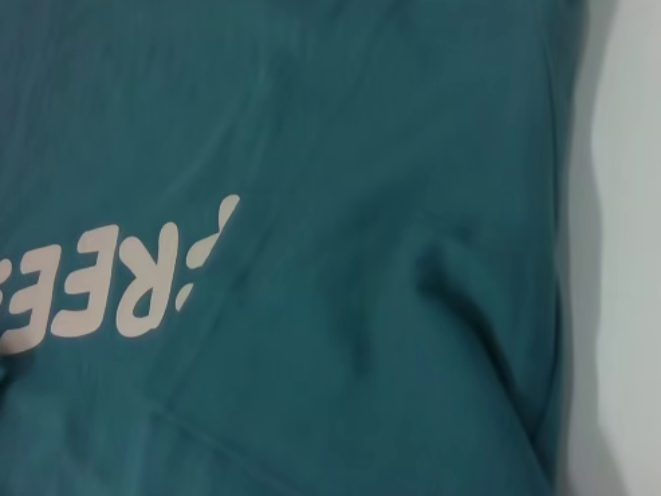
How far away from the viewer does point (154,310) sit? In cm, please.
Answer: 34 centimeters
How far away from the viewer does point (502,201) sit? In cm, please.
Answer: 26 centimeters
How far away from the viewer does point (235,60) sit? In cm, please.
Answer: 38 centimeters
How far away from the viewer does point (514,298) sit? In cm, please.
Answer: 24 centimeters
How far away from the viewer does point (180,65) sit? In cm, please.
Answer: 41 centimeters
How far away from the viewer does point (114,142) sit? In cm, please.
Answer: 41 centimeters
